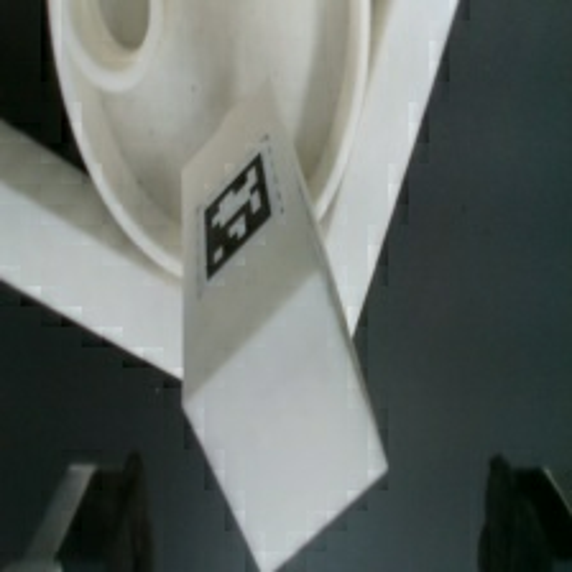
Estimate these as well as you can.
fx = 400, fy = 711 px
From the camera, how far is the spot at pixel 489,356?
~8 inches
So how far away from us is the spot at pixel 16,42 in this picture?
~6 inches
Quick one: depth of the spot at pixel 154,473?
~8 inches
